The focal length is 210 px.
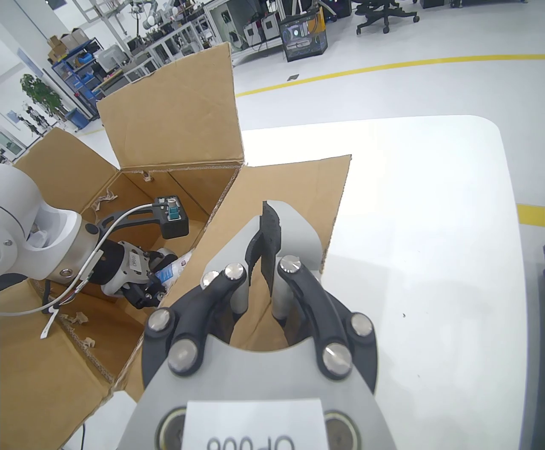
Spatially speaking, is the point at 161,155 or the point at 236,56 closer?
the point at 161,155

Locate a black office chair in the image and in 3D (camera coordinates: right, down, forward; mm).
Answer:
(385, 14), at (1303, -2191, 1987)

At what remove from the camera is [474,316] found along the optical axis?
201 millimetres

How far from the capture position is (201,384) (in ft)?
0.172

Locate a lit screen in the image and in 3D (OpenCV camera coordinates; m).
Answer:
[296,33], at (0.355, -2.105, 2.217)

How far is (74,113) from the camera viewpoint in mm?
4477

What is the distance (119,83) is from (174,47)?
1.434 m

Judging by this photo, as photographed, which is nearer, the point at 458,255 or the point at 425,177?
the point at 458,255

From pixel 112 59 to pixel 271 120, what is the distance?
4692 mm

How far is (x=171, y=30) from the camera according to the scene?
388.5 cm

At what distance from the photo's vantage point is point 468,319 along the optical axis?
202 mm

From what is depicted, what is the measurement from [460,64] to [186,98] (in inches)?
83.01

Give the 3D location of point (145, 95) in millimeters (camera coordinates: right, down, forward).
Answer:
(-180, -184, 298)

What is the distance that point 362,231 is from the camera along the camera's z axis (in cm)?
30.6

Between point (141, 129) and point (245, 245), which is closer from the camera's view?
point (245, 245)

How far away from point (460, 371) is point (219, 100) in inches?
15.57

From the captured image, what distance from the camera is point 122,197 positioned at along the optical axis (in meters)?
0.398

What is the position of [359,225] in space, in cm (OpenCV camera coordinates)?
(14.5, 1.1, 31.3)

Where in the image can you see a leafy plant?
(40, 91)

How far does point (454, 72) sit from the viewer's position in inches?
51.57
